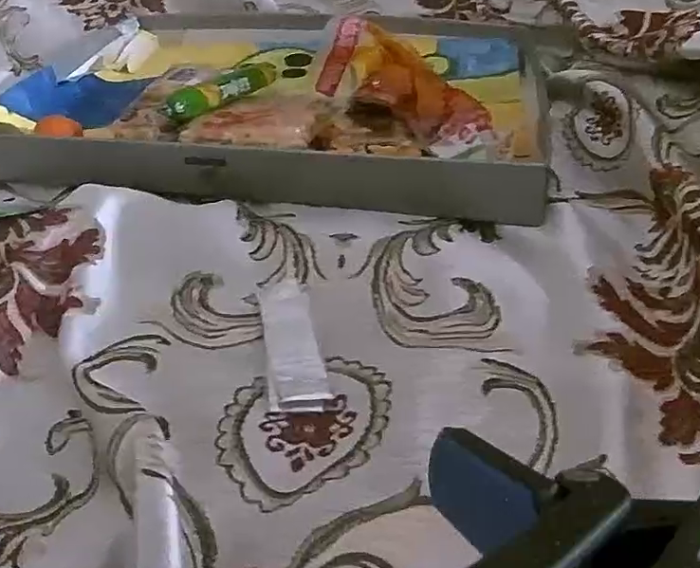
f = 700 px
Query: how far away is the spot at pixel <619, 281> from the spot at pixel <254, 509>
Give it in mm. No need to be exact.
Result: 201 mm.
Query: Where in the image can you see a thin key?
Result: Not in this picture.
